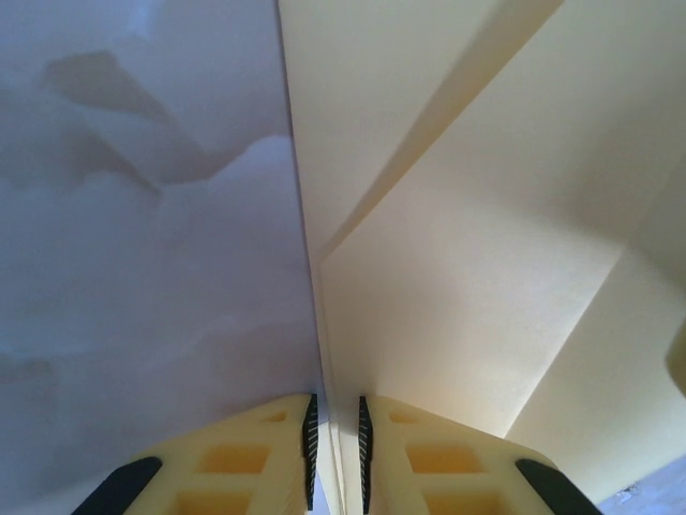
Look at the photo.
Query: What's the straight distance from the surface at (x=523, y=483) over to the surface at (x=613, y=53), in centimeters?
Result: 8.5 centimetres
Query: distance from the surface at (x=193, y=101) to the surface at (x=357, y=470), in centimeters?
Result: 9.3 centimetres
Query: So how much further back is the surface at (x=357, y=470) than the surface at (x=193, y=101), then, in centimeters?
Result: 4.4 centimetres
